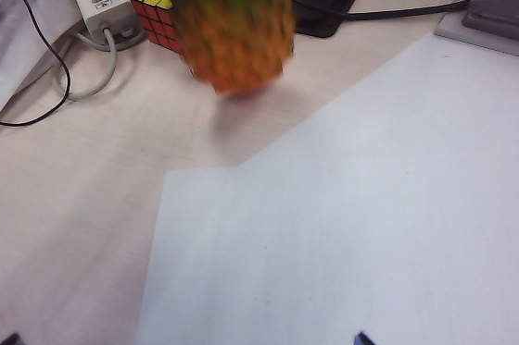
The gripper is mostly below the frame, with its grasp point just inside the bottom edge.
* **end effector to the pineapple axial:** 0.259 m
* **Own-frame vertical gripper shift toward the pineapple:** up
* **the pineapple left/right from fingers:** right 0.008 m
